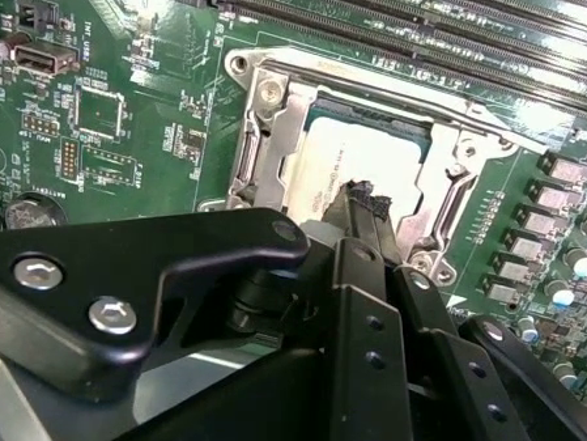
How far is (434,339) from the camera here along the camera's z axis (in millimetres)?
98

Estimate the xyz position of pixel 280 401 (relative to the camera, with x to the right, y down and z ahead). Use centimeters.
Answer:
(-0.2, 2.7, 7.7)

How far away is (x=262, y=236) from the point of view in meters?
0.11

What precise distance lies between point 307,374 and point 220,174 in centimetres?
11.9

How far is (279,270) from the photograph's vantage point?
0.357 feet

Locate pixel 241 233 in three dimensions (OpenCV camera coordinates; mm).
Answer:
(-11, 3, 107)

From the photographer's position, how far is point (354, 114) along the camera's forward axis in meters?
0.17

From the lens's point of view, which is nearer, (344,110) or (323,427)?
(323,427)

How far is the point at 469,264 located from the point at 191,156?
0.11 m

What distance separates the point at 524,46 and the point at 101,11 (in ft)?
0.44

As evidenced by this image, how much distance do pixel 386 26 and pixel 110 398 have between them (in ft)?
0.44

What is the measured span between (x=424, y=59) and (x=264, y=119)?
0.183ft

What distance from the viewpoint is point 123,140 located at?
7.50 inches

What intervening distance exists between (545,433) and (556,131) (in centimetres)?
11.2

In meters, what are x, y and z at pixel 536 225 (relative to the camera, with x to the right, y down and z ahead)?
(0.087, 0.002, 0.181)

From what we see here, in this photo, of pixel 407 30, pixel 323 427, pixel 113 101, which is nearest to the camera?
pixel 323 427

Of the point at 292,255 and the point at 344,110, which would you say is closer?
the point at 292,255

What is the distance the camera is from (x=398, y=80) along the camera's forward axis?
170 mm

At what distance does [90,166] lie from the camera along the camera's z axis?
0.645 ft

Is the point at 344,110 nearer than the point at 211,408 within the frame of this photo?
No

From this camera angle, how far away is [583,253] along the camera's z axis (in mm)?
185

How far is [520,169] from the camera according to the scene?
179 mm

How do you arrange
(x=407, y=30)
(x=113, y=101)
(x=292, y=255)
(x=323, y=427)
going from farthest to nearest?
(x=113, y=101) → (x=407, y=30) → (x=292, y=255) → (x=323, y=427)
